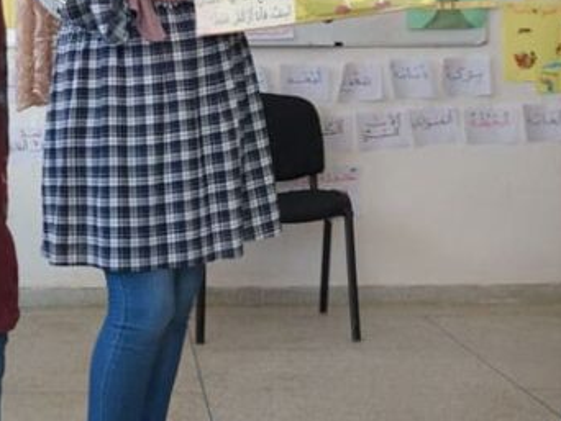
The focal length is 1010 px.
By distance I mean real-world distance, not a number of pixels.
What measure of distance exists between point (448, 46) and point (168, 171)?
260 centimetres

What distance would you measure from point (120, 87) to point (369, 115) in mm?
2474

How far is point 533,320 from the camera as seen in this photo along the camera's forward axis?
12.1 feet

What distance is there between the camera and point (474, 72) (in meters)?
3.98

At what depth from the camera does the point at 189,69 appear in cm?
160

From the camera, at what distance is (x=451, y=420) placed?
2468mm

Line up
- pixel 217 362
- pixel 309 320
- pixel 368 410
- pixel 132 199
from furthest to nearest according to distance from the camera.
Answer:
pixel 309 320, pixel 217 362, pixel 368 410, pixel 132 199

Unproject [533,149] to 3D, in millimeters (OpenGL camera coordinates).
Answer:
(1016, 245, -4036)

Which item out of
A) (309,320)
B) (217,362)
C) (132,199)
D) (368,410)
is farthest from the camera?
(309,320)

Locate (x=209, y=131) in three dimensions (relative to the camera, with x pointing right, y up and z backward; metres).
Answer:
(-0.12, 0.13, -1.63)

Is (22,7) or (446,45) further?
(446,45)

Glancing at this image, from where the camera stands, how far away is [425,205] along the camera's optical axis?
13.2 ft

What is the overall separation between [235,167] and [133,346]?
0.33 m

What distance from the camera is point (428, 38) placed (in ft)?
13.0

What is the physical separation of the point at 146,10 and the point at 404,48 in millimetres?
2529

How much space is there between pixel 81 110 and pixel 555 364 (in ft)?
6.33

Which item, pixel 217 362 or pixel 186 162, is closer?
pixel 186 162

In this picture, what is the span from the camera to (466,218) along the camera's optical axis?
4046mm

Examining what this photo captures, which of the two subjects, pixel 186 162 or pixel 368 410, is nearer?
pixel 186 162

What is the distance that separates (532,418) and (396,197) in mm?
1640

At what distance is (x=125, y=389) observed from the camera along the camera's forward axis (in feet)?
5.40

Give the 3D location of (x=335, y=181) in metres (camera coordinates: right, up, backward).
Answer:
(0.22, 0.12, -3.99)

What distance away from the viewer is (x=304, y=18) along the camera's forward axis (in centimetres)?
157
